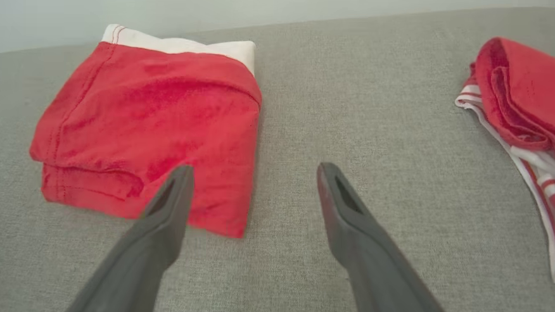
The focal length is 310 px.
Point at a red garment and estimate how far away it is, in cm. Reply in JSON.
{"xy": [153, 111], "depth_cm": 24.1}
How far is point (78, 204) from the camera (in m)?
0.222
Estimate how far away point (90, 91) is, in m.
0.249
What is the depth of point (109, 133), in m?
0.228
